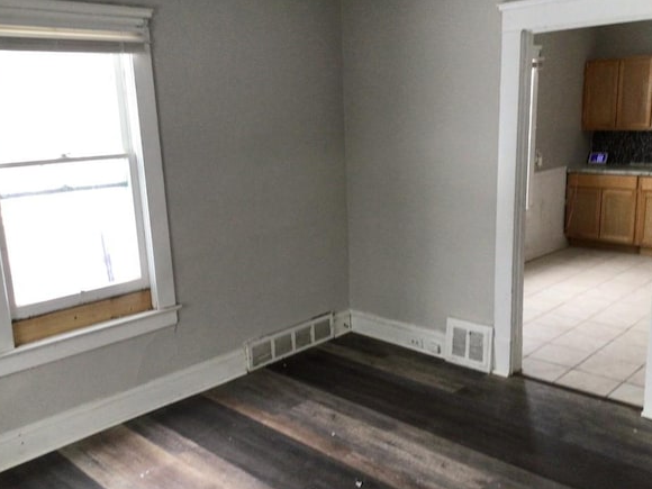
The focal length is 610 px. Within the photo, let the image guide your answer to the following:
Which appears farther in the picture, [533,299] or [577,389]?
[533,299]

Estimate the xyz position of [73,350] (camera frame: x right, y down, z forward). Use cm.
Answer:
(-123, 52, 297)

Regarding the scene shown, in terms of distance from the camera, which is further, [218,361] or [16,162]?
[218,361]

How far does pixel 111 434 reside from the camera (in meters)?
3.08

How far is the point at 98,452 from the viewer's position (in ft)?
9.59

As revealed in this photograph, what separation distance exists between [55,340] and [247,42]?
6.28 ft

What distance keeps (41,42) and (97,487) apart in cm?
197

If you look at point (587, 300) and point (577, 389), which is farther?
point (587, 300)

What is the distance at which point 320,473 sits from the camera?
8.87ft

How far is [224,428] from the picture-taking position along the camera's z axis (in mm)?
3115

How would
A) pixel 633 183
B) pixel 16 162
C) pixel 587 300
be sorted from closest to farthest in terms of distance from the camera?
pixel 16 162
pixel 587 300
pixel 633 183

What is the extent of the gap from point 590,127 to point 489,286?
3910 mm

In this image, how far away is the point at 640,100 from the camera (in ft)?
20.4

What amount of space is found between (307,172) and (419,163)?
28.3 inches

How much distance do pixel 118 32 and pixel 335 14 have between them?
1551mm

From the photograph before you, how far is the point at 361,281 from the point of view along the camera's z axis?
430cm

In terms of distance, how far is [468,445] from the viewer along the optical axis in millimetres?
2882

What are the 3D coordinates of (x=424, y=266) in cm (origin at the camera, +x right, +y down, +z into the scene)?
(63, 14, 390)

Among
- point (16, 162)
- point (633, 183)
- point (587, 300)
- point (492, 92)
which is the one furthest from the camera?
point (633, 183)

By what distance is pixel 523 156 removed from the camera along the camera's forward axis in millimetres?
3354

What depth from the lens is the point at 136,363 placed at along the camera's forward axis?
3.25 metres

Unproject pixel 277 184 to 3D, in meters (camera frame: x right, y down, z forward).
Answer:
(-0.30, -0.37, 3.76)

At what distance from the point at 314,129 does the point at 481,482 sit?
2.33m
